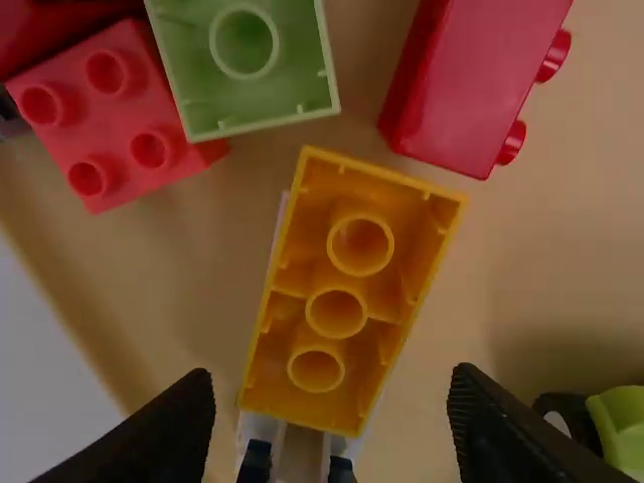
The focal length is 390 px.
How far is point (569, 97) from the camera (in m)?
0.097
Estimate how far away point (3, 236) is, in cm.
10.8
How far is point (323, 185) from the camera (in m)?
0.079
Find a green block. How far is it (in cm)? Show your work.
Position in the image: (192, 90)
Edge pixels: (166, 72), (328, 41)
Span in pixels = sqrt((328 - 166)**2 + (72 - 41)**2) = 165 px
Real span ~ 3.2 cm
Depth = focal length * real span / span in pixels = 390 * 3.2 / 165 = 7.6 cm
